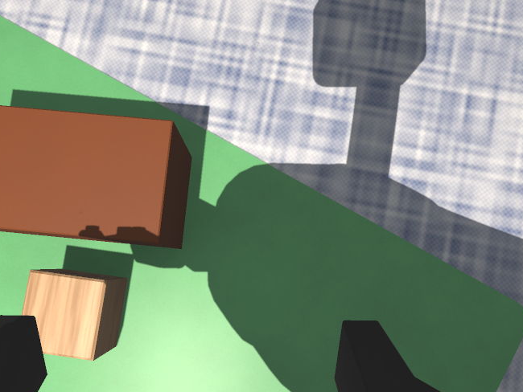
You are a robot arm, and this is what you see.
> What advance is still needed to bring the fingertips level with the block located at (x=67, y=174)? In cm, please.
7.7 centimeters
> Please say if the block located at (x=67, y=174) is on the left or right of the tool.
left
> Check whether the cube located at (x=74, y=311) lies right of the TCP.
no
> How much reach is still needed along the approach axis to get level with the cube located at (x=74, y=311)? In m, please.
0.070 meters
